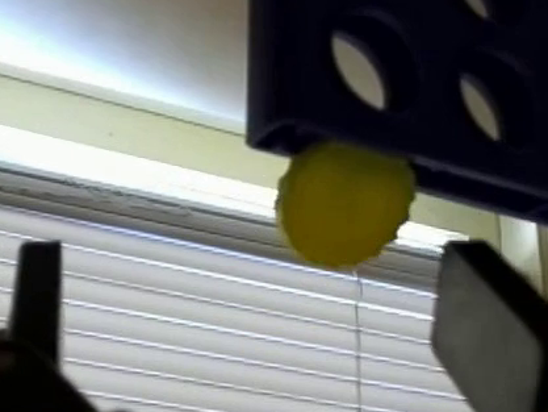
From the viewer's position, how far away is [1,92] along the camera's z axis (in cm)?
73.0

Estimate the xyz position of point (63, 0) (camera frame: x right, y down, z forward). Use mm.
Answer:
(-132, -130, 595)

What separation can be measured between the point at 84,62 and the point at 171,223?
14.4 centimetres

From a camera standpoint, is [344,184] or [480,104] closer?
[344,184]

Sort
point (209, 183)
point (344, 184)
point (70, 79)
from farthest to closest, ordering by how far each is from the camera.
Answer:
point (209, 183) > point (70, 79) > point (344, 184)

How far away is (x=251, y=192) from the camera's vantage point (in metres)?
0.82

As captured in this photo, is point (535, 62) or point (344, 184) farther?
point (535, 62)

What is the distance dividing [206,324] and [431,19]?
527 millimetres

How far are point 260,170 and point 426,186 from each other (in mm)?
603

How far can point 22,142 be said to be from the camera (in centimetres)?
73.0

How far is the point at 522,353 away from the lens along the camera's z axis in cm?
14.5

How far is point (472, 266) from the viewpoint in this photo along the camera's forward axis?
16.1 cm

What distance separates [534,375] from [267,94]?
8.4 centimetres

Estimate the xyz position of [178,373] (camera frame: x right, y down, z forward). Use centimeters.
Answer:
(-7.1, 12.2, 71.1)

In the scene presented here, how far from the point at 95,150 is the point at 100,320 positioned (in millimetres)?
146

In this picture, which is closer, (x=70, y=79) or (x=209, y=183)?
(x=70, y=79)

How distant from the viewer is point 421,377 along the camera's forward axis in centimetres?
82.5

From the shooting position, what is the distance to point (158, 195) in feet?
2.43

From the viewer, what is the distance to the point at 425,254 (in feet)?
2.83

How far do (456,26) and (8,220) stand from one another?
1.623 feet

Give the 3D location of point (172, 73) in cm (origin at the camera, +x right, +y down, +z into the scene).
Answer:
(-7.2, -9.5, 68.6)

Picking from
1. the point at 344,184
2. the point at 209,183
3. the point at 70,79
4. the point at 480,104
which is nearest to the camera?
the point at 344,184

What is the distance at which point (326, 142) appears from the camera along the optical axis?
211 mm
